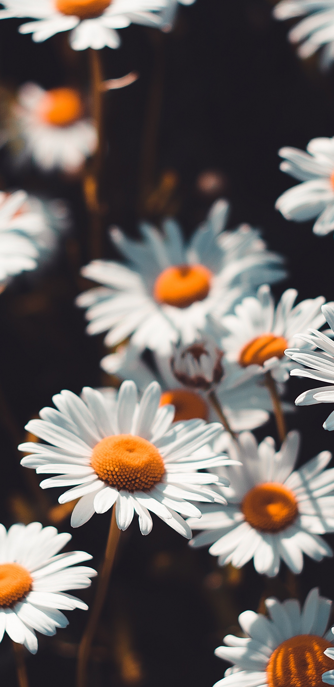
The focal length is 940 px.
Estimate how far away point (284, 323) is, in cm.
26.7
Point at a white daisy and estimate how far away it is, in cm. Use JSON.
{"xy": [124, 457], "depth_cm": 22.3}
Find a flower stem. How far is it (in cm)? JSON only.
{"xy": [276, 406], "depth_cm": 25.3}
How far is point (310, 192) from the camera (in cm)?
27.4
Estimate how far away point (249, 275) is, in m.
0.32
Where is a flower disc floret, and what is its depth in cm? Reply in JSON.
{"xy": [128, 462], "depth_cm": 22.2}
